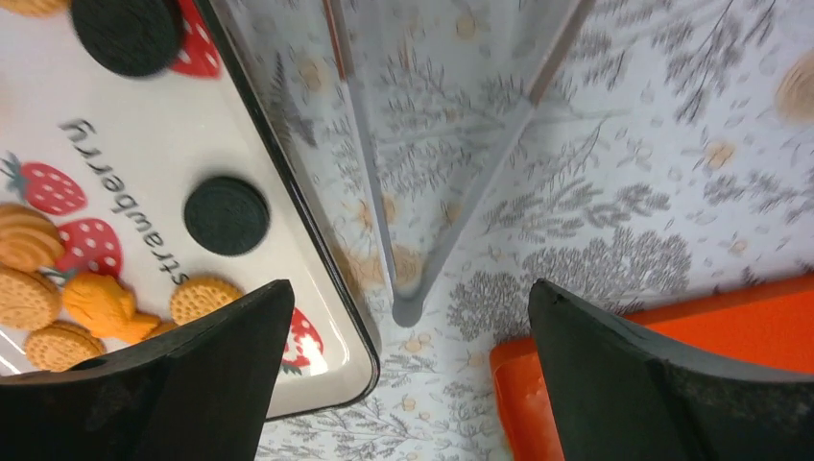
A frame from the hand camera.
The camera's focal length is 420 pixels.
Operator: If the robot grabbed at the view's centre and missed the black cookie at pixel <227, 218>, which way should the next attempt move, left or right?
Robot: Left
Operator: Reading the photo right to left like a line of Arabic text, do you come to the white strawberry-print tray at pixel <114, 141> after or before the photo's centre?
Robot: After
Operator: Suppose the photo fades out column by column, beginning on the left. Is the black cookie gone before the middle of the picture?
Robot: Yes
